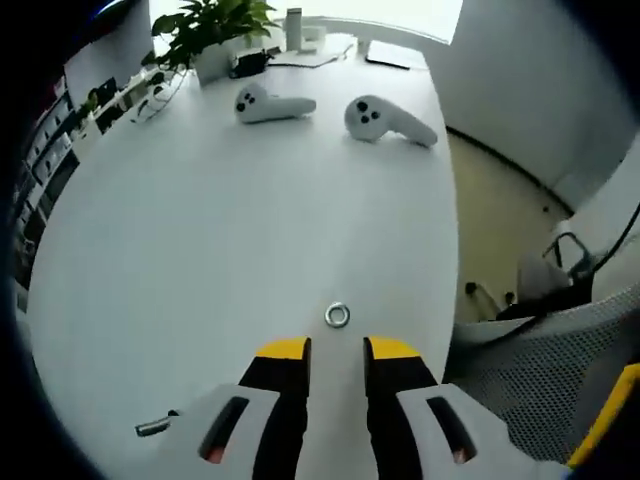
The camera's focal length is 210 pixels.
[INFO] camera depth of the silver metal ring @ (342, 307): 16cm
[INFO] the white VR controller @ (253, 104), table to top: 5cm
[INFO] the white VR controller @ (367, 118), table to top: 5cm
